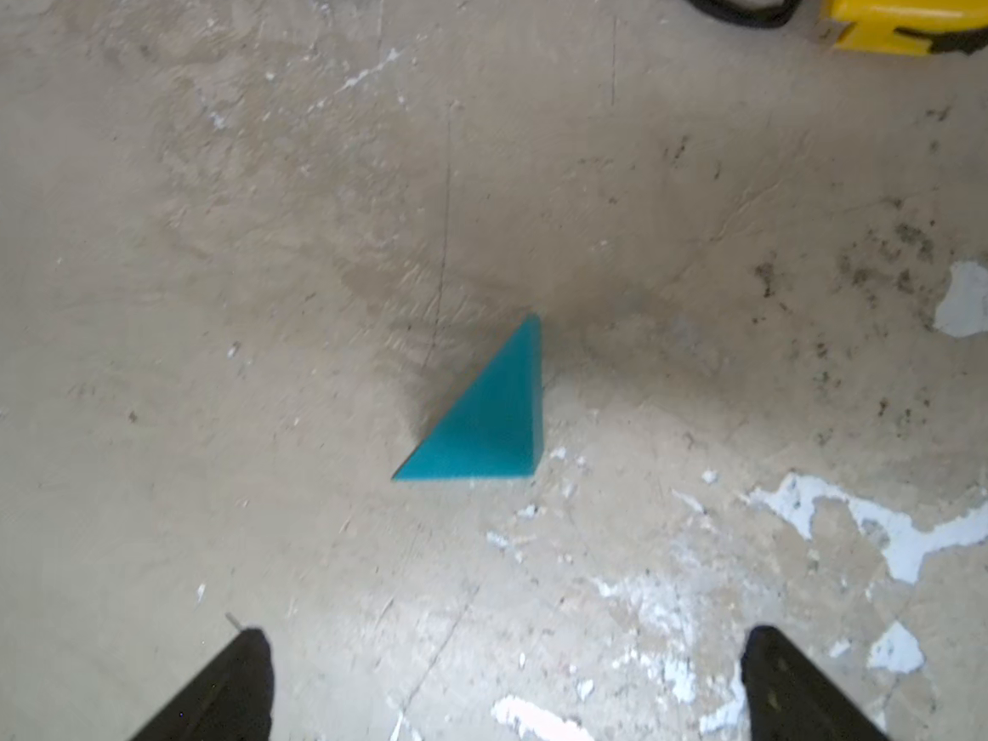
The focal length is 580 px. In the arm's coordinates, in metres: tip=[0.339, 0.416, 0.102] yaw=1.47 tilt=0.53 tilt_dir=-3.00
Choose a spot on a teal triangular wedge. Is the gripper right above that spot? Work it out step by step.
Teal triangular wedge: at (485, 440)
Where the gripper would land: (536, 520)
Offset right in the image ≈ -0.012 m
Offset up in the image ≈ 0.027 m
Image right, in the arm's axes = (cos(yaw), sin(yaw)) = (cos(1.47), sin(1.47)) = (0.101, 0.995)
Image up, in the arm's axes = (-sin(yaw), cos(yaw)) = (-0.995, 0.101)
Move = offset right * image right + offset up * image up = -0.012 * (0.101, 0.995) + 0.027 * (-0.995, 0.101) = (-0.028, -0.009) m
New position = tip + move = (0.339, 0.416) + (-0.028, -0.009) = (0.311, 0.407) m
Distance to move = sqrt((-0.028)^2 + (-0.009)^2) = 0.029 m
Lined up (within 0.02 m)? 0.029 >= 0.02, so no
